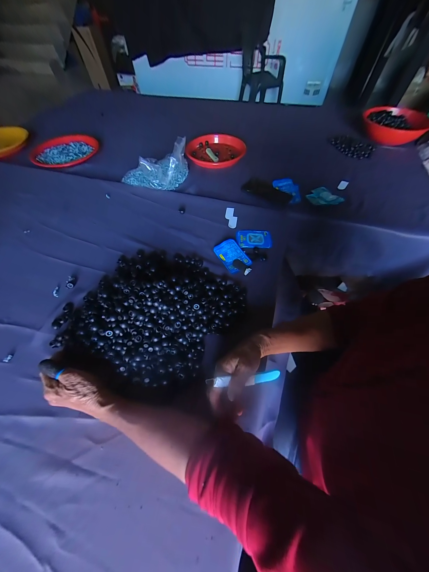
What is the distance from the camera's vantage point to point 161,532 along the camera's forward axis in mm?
273

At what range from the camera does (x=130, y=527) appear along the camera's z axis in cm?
27.5

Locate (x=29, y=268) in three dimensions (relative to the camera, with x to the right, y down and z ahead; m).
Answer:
(-0.477, -0.044, 0.510)

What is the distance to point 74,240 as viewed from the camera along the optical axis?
54.8 cm

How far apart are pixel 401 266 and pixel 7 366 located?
1132 mm

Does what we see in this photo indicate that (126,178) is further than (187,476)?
Yes

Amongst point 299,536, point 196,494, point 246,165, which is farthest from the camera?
point 246,165

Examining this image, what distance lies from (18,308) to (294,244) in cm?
79.6

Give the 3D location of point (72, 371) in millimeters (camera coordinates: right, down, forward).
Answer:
(-224, 135, 310)

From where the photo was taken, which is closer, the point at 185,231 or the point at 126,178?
the point at 185,231

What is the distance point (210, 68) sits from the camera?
1.776 meters

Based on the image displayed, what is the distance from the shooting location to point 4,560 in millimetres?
261

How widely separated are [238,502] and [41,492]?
0.309m

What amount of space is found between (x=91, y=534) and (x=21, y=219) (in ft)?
2.461

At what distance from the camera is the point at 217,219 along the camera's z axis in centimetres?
59.5

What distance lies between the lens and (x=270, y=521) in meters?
0.169

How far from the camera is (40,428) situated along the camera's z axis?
33.2cm

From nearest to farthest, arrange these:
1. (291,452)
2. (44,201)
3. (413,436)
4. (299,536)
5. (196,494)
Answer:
1. (299,536)
2. (196,494)
3. (413,436)
4. (291,452)
5. (44,201)

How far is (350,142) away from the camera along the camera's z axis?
0.840m

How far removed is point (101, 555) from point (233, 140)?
1.135 m

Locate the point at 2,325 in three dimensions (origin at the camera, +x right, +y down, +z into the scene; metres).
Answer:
(-0.456, 0.086, 0.425)

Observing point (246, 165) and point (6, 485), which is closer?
point (6, 485)

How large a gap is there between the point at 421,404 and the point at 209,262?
17.96 inches
